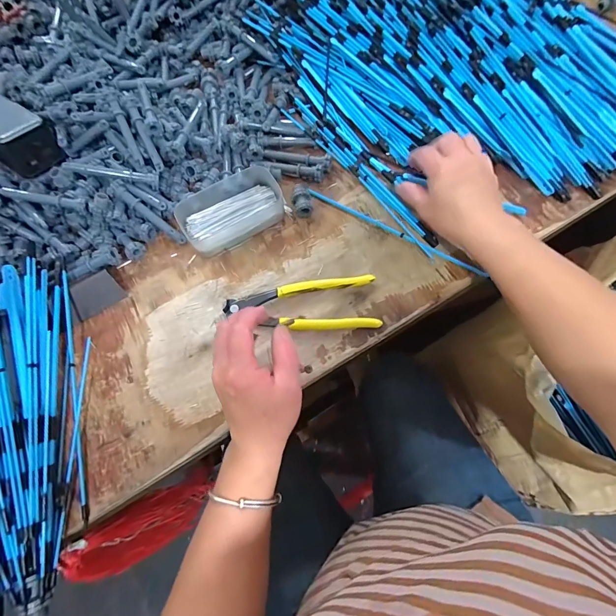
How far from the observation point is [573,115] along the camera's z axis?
0.410 meters

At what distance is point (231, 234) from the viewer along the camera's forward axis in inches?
16.05

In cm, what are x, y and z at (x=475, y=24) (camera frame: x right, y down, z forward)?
(20.2, -34.2, 42.5)

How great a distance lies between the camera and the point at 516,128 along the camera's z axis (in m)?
0.420

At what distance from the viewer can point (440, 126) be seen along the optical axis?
43.1cm

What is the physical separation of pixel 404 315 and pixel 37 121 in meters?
0.451

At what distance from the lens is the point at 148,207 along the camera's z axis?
0.409m

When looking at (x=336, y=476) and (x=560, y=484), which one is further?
(x=336, y=476)

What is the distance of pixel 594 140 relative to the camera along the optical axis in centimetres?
40.6

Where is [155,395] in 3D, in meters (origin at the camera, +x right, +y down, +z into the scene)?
(-0.154, 0.089, 0.355)

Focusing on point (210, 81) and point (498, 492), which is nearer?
point (498, 492)

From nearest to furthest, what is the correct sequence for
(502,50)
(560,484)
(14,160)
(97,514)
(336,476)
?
(97,514) → (14,160) → (502,50) → (560,484) → (336,476)

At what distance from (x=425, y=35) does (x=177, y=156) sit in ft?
1.117

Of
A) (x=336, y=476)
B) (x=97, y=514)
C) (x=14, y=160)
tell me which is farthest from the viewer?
(x=336, y=476)

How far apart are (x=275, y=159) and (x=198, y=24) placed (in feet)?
0.957

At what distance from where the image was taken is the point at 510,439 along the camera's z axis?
54.9 cm

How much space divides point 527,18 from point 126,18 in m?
0.541

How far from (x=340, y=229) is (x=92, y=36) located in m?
0.443

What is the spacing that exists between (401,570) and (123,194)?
43.9 cm

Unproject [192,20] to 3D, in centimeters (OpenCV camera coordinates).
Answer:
(-17.8, -44.4, 54.3)

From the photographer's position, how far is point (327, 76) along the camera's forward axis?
1.494ft

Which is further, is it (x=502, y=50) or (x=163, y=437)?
(x=502, y=50)

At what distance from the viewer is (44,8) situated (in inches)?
20.02
